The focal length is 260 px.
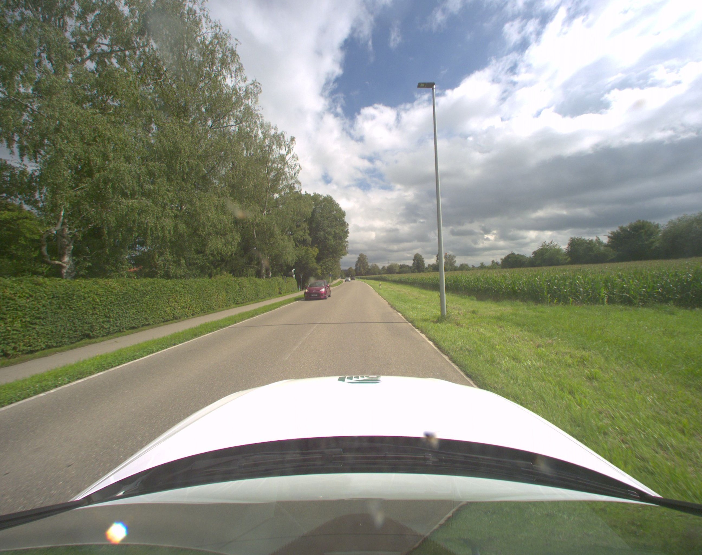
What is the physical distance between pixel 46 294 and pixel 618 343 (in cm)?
1604

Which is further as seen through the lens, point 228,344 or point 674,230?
point 674,230

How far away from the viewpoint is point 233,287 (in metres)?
21.7

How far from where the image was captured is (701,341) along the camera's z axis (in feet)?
18.4

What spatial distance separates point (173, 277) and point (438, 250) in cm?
1730

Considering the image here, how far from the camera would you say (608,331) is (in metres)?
6.51

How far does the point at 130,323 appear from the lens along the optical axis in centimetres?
1180

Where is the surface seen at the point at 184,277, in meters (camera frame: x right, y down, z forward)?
(-11.92, 0.14, 18.21)

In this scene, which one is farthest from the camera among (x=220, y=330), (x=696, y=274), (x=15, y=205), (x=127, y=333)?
(x=696, y=274)

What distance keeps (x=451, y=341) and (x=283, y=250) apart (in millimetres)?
30341

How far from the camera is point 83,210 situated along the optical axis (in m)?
10.2

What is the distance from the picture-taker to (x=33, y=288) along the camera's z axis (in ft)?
28.1

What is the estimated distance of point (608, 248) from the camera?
72.6 meters

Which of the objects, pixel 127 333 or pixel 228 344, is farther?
pixel 127 333

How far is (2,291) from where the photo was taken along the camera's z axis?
7.71m

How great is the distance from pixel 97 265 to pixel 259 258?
73.7 feet

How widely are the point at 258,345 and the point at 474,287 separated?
19.1 m

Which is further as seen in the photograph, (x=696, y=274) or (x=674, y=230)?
(x=674, y=230)

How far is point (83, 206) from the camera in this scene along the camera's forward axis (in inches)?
399

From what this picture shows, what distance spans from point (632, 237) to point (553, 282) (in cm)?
7012

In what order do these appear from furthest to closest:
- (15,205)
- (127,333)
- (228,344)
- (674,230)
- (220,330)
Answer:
(674,230) → (127,333) → (15,205) → (220,330) → (228,344)

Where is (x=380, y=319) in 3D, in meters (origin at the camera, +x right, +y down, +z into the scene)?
(0.89, 1.54, 9.34)

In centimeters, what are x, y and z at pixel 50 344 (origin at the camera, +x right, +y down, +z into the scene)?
(-1023, 226, 880)
